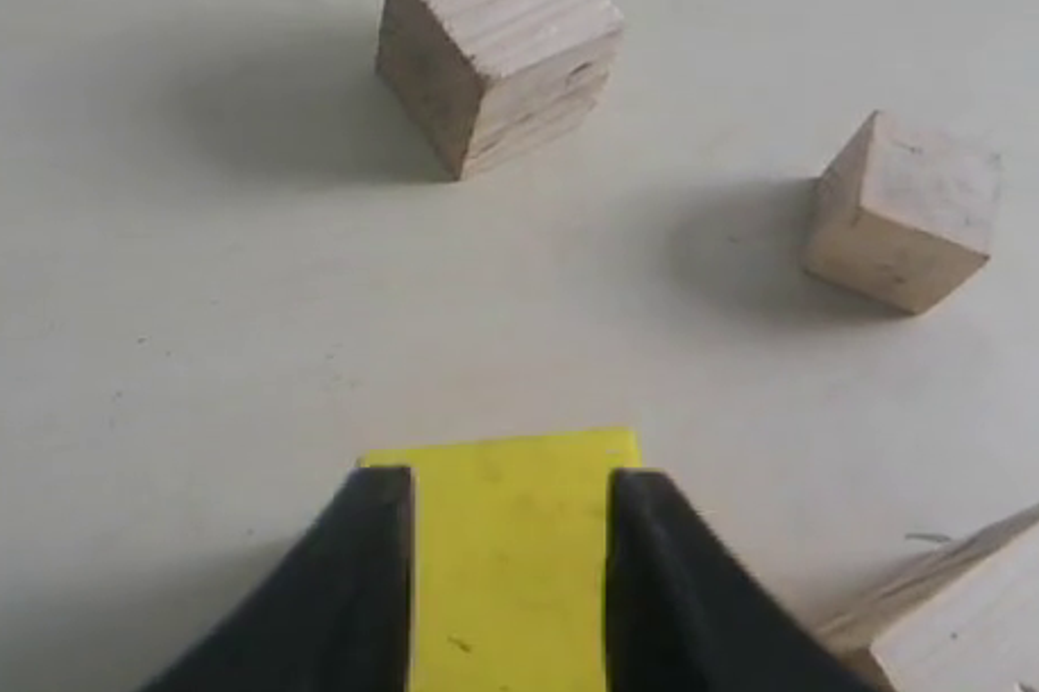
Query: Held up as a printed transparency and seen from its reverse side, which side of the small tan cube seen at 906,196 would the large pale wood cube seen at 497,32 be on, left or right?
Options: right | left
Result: right
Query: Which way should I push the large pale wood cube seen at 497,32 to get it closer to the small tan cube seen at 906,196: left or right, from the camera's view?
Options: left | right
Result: right
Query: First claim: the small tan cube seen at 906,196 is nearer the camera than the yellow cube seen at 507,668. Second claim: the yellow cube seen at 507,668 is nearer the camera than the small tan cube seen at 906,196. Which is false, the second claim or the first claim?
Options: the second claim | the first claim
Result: the first claim
